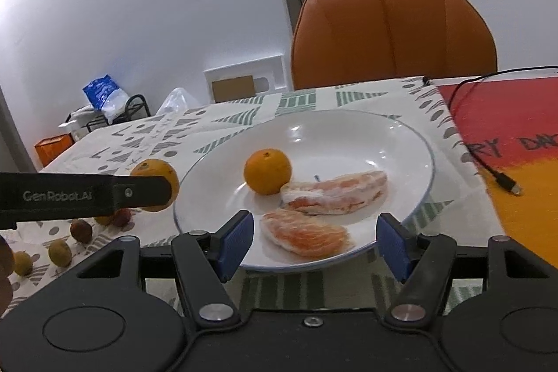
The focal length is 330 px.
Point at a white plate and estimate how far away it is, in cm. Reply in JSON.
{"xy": [334, 143], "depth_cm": 32.5}
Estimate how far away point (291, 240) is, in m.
0.21
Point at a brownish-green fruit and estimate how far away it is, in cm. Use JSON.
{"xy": [58, 251], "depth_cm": 23.1}
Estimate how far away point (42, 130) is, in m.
2.07
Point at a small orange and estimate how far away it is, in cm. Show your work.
Pixel: (268, 167)
Edge pixels: (250, 187), (284, 154)
Apparent size = sqrt((284 - 250)^2 + (187 - 154)^2) = 47 px
True size: about 4.2 cm
Depth = focal length * true size / apparent size = 330 * 4.2 / 47 = 29.5 cm
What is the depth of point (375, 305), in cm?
17.7
